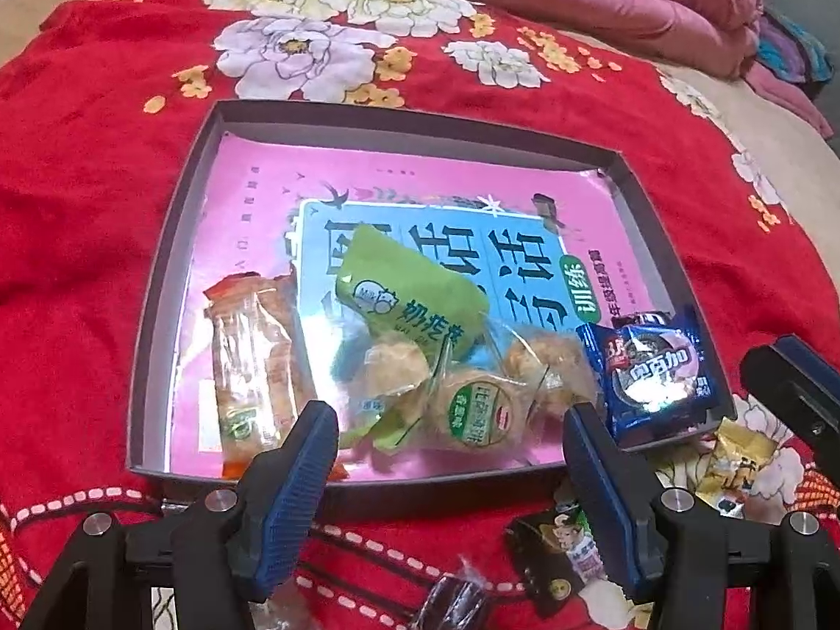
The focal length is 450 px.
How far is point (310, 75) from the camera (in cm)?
32.5
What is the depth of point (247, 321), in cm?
17.8
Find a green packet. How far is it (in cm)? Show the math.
Position in the image: (399, 291)
Edge pixels: (391, 331), (430, 259)
Span in pixels = √((430 − 391)² + (331 − 259)²) = 82 px
Actual span ≈ 3.6 cm
Distance from the camera = focal length × actual span ÷ span in pixels = 450 × 3.6 ÷ 82 = 19.8 cm
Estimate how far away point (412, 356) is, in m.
0.19
